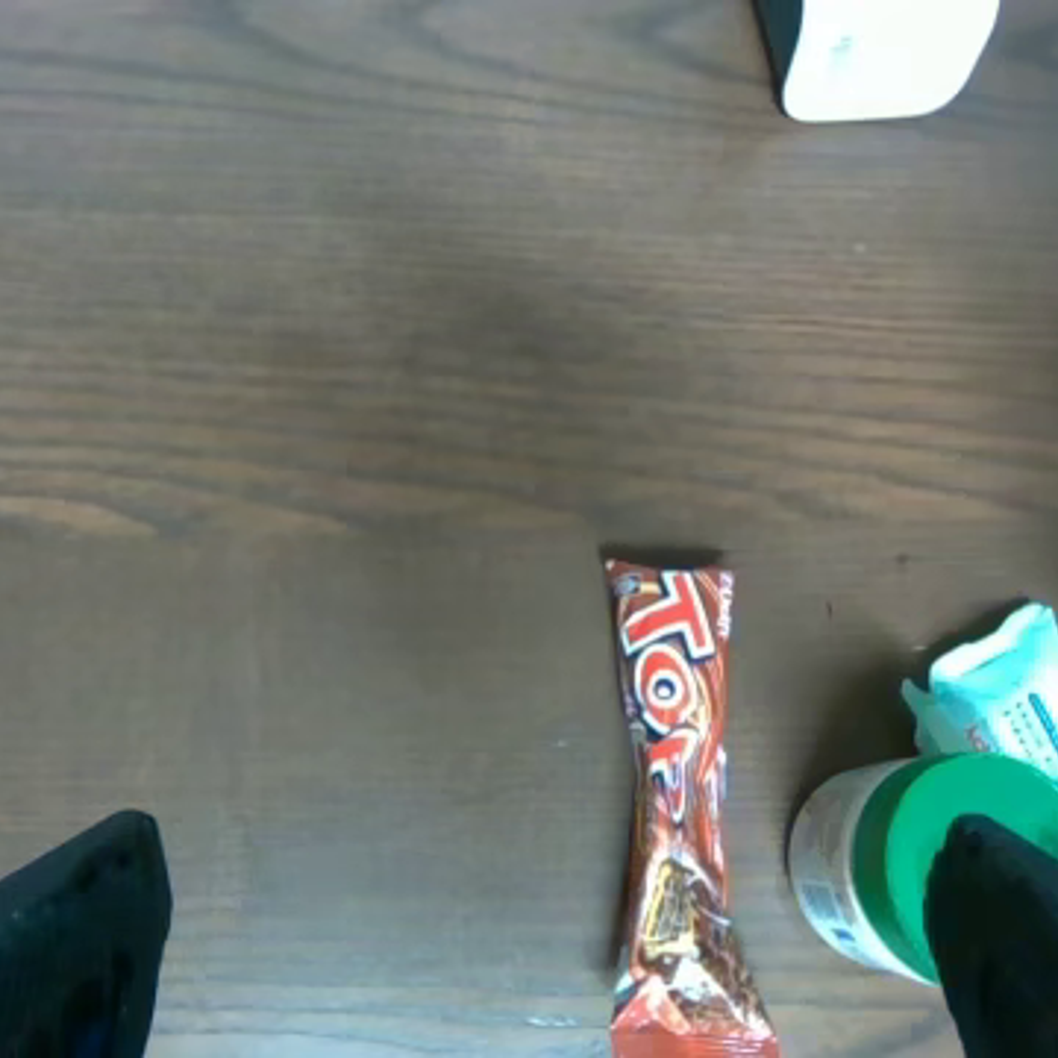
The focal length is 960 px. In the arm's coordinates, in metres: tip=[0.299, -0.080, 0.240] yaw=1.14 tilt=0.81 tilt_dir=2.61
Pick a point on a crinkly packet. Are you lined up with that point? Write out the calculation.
Crinkly packet: pixel (689, 1009)
Spot straight below the gripper: (457, 870)
Offset right in the picture ≈ 0.071 m
Offset up in the picture ≈ -0.040 m
Picture right, in the arm's axes = (cos(yaw), sin(yaw)) = (cos(1.14), sin(1.14)) = (0.418, 0.909)
Picture up, in the arm's axes = (-sin(yaw), cos(yaw)) = (-0.909, 0.418)
Move = offset right * picture right + offset up * picture up = 0.071 * (0.418, 0.909) + (-0.040) * (-0.909, 0.418) = (0.066, 0.048) m
New position = tip + move = (0.299, -0.080) + (0.066, 0.048) = (0.365, -0.032) m
Distance to move = sqrt(0.066^2 + 0.048^2) = 0.082 m
Lined up (within 0.02 m)? 0.082 >= 0.02, so no
